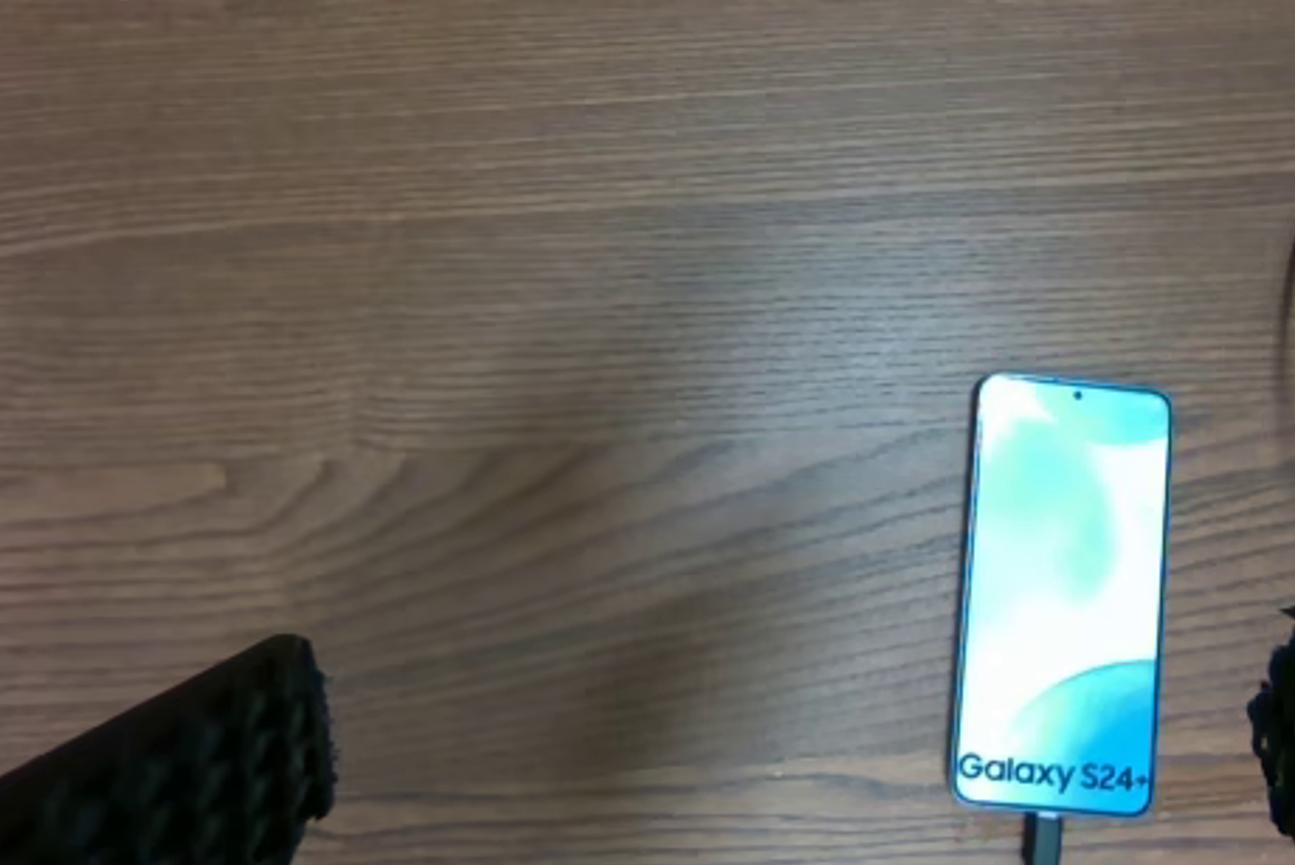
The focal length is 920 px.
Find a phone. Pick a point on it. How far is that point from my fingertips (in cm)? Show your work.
Where the fingertips would meet: at (759, 687), depth: about 9.5 cm
Phone: at (1065, 593), depth: about 34.1 cm
Ahead = object depth - fingertip depth = 34.1 - 9.5 = 24.6 cm
Right of the fingertips: about 11.2 cm
Down from the fingertips: about 5.2 cm
Straight-line distance = sqrt(ahead^2 + right^2 + down^2) = sqrt(24.6^2 + 11.2^2 + 5.2^2) = 27.5 cm
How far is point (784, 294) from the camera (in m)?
0.36
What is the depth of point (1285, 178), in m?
0.37
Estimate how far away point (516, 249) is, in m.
0.35
